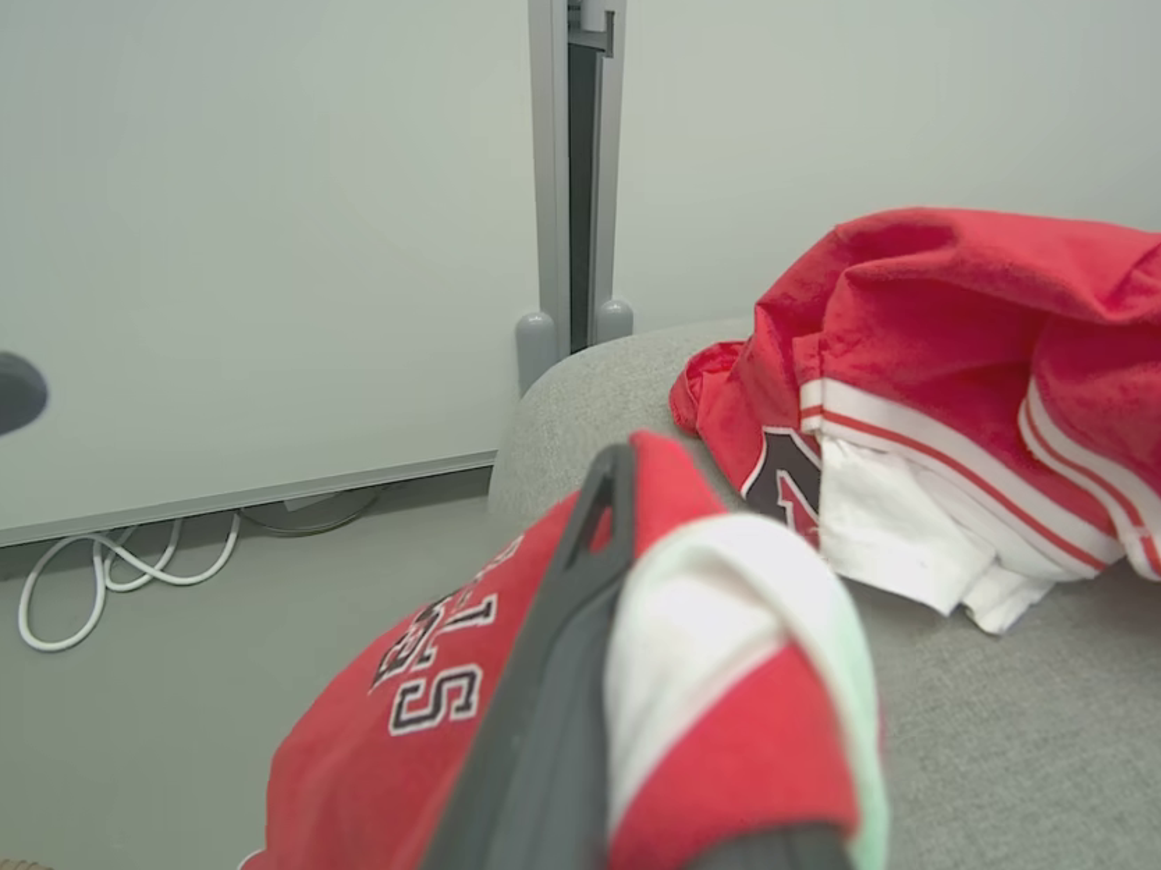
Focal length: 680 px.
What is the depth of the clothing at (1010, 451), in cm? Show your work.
True size ≈ 13.1 cm
Endpoints: (1001, 630), (1022, 216)
Size in pixels = √((1022 − 1001)² + (630 − 216)²) = 415 px
Distance from the camera = focal length × true size ÷ size in pixels = 680 × 13.1 ÷ 415 = 21.5 cm
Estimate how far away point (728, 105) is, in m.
0.604
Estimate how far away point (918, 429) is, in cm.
23.4
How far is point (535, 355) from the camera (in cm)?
67.9
